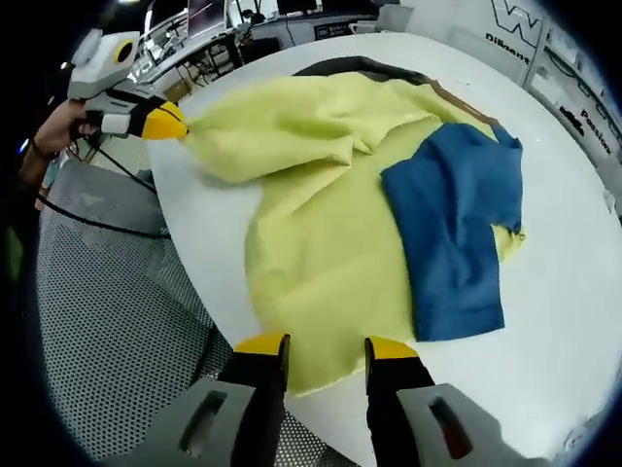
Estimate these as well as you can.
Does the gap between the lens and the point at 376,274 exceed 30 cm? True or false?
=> false
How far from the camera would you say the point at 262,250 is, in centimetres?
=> 15.1 cm
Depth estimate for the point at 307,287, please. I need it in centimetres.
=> 13.8 cm
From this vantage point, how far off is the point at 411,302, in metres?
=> 0.129 m
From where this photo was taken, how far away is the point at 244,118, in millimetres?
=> 154 mm
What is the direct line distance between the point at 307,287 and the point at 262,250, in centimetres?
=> 4.5 cm
